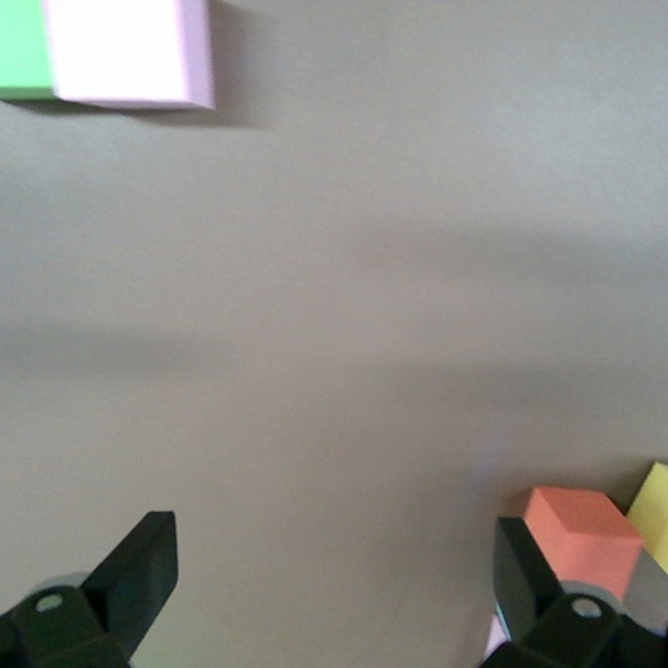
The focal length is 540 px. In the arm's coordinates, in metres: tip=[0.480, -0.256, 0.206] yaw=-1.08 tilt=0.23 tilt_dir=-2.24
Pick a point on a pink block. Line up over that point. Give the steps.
Pink block: pixel (125, 54)
Spot straight below the gripper: (326, 340)
Gap right in the image ≈ -0.088 m
Gap up in the image ≈ 0.164 m
Image right, in the arm's axes = (cos(yaw), sin(yaw)) = (cos(-1.08), sin(-1.08)) = (0.471, -0.882)
Image up, in the arm's axes = (-sin(yaw), cos(yaw)) = (0.882, 0.471)
Move = gap right · image right + gap up · image up = -0.088 · (0.471, -0.882) + 0.164 · (0.882, 0.471) = (0.103, 0.155) m
Target = tip + move = (0.480, -0.256) + (0.103, 0.155) = (0.583, -0.101) m
Distance to move = √(0.103² + 0.155²) = 0.186 m
Lined up to begin with (within 0.02 m)? 0.186 ≥ 0.02, so no
